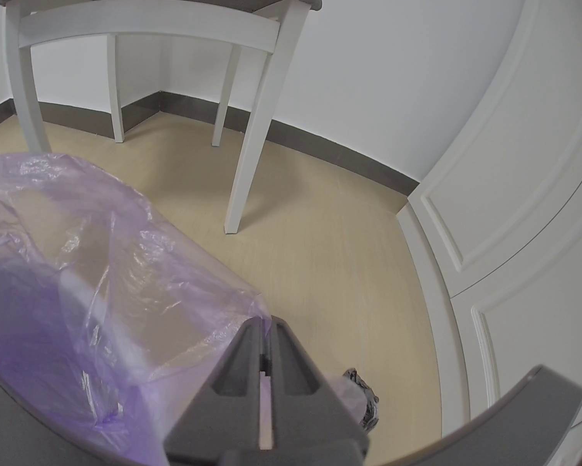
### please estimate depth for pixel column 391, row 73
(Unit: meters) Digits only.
0.547

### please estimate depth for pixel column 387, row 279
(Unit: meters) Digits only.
0.535

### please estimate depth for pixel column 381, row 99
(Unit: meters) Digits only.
0.623

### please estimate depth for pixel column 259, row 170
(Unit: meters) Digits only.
0.618

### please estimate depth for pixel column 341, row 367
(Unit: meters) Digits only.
0.344

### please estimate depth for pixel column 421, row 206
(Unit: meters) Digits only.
0.631

